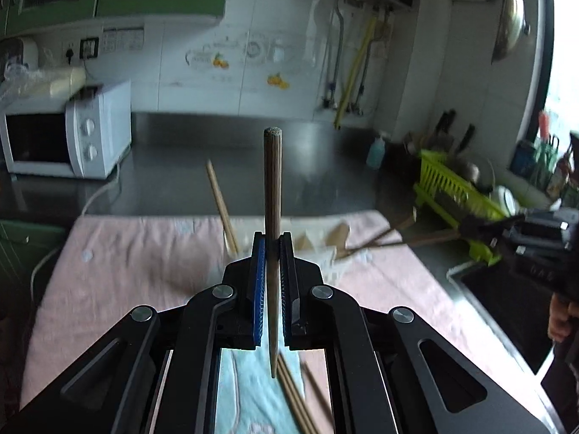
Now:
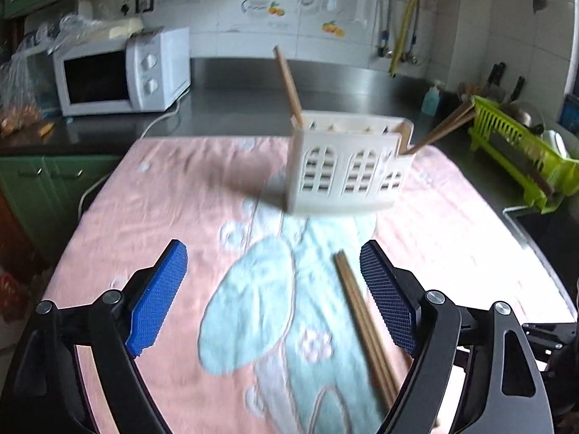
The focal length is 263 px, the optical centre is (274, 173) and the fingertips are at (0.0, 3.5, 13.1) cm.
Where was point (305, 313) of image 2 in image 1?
[250, 410]
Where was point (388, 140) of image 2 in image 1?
[322, 254]
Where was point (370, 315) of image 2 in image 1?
[307, 408]
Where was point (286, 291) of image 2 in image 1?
[231, 393]
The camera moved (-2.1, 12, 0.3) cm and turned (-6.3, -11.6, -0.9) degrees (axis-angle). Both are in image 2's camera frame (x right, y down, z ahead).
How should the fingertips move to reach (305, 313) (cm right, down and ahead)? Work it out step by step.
Same point in image 1: (250, 410)
Lens distortion: too large to triangulate
Depth by eye ≈ 26.2 cm
Right of the camera ≈ 3.5 cm
Down from the camera ≈ 15.6 cm
From the fingertips = (right, down, depth) - fingertips = (3.5, 15.6, 26.2) - (0.0, 3.5, 13.1) = (3.5, 12.1, 13.1) cm
Between the fingers? no
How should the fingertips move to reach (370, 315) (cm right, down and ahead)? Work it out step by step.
Same point in image 1: (307, 408)
Lens distortion: too large to triangulate
Depth by eye ≈ 25.6 cm
Right of the camera ≈ 11.1 cm
Down from the camera ≈ 16.3 cm
From the fingertips = (right, down, depth) - fingertips = (11.1, 16.3, 25.6) - (0.0, 3.5, 13.1) = (11.1, 12.8, 12.5) cm
Between the fingers? no
